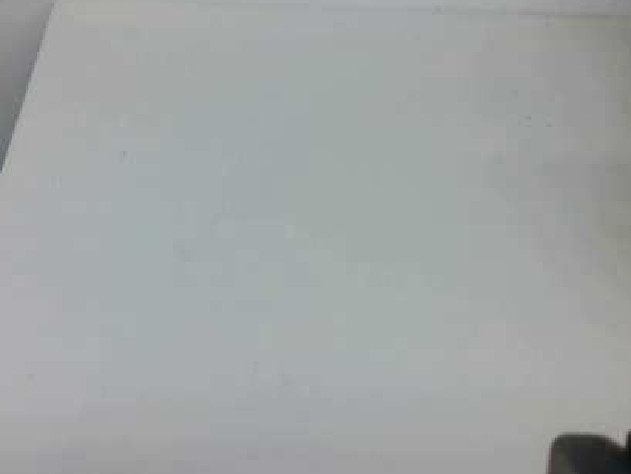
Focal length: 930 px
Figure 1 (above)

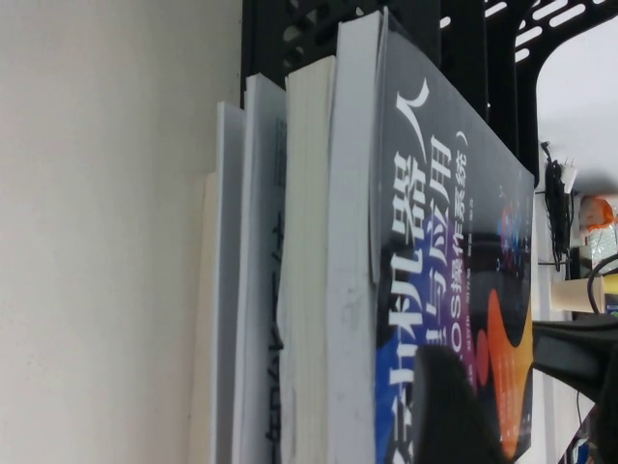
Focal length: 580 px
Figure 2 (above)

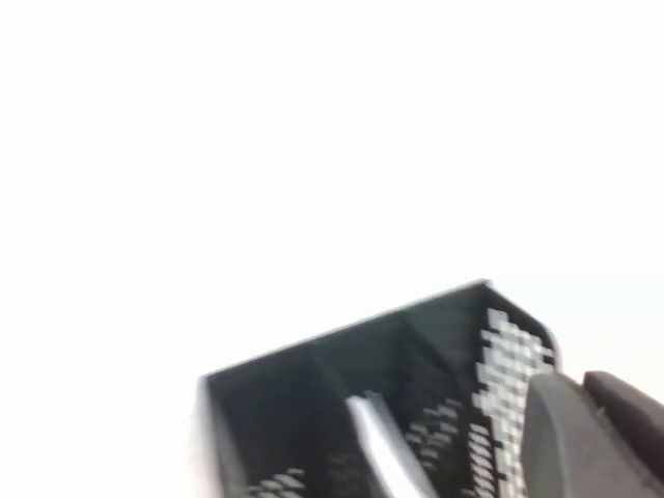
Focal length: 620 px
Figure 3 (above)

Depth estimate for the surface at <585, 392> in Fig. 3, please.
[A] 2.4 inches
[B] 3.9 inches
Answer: B
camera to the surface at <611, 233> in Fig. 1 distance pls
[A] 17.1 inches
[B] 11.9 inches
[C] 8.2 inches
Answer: A
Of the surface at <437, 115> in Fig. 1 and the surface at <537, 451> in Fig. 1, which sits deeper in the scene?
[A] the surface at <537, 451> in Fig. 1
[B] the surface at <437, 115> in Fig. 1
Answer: B
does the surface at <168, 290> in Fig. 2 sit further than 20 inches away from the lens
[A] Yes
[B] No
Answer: B
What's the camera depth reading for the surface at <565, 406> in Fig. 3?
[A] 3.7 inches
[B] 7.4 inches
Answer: A
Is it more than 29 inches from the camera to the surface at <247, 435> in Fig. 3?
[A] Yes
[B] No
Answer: B
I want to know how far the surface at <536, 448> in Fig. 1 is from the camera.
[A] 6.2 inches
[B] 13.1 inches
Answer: B
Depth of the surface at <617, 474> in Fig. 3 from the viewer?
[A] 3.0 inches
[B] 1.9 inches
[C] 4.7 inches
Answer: A
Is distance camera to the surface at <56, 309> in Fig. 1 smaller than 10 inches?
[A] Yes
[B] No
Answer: B
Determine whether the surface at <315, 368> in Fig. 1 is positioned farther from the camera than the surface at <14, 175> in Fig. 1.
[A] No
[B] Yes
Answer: A
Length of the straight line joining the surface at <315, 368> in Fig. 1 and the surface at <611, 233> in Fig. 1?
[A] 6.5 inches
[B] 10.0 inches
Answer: A
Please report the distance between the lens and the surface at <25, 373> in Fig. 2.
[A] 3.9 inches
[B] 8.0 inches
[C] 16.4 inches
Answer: B
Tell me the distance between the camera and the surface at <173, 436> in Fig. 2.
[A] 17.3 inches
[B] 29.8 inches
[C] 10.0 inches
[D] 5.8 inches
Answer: C
